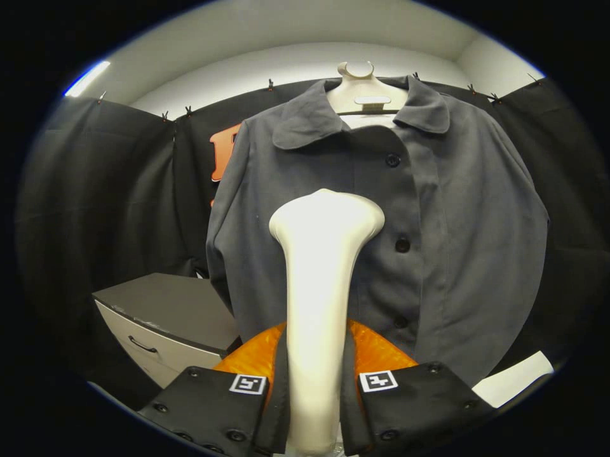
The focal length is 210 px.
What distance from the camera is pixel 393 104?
0.195m

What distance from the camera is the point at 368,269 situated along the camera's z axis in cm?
19.1

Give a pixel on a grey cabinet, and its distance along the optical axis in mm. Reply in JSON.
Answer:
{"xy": [166, 317], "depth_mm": 289}

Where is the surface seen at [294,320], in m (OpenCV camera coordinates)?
(-0.007, 0.063, 0.112)

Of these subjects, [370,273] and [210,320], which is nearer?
[370,273]

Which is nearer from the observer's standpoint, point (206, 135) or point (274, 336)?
point (274, 336)

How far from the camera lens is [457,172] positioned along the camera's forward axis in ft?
0.544

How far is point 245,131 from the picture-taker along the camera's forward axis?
246 mm

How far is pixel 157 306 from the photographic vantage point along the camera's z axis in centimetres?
33.3

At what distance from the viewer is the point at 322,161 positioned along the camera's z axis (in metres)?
0.204

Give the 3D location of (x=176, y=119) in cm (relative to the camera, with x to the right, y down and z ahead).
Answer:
(-89.8, -85.8, 98.5)

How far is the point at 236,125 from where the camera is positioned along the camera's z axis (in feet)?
3.122

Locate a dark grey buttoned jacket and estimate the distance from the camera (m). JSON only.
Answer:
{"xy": [449, 228], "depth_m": 0.166}

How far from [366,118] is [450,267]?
0.212 m

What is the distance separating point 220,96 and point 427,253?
1479 millimetres

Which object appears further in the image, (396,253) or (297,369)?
(396,253)

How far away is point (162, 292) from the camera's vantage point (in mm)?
423

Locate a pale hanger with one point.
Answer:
[363,92]

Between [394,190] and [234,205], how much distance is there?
16.8 centimetres

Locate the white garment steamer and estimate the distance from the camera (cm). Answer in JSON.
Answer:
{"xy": [322, 279], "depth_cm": 11.7}

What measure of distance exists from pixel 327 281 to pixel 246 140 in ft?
0.747
